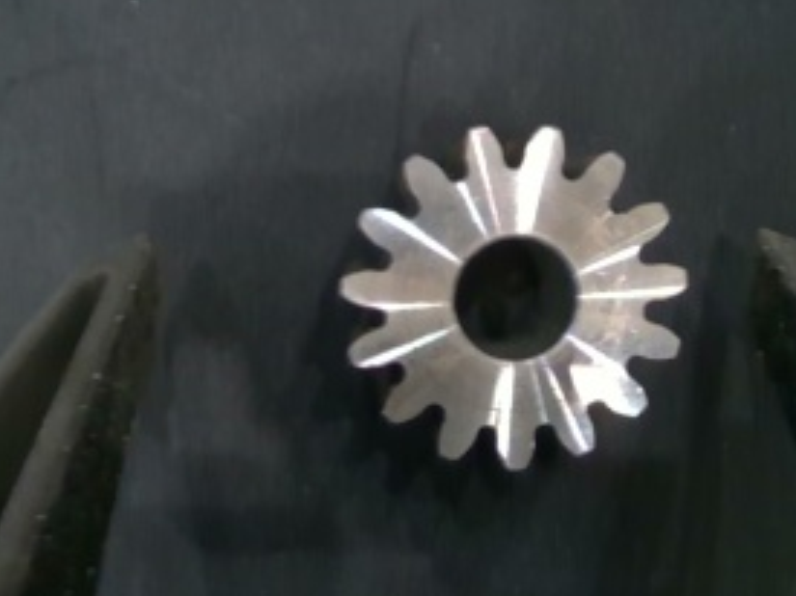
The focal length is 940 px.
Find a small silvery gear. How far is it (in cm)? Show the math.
Pixel: (519, 296)
Endpoints: (348, 298), (661, 298)
Size in pixels = 661 - 348 = 313 px
Actual size ≈ 3.8 cm
Depth = focal length · actual size / size in pixels = 940 · 3.8 / 313 = 11.4 cm
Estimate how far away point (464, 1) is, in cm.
13.3
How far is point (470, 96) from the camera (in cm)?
13.5
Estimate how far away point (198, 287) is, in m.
0.138
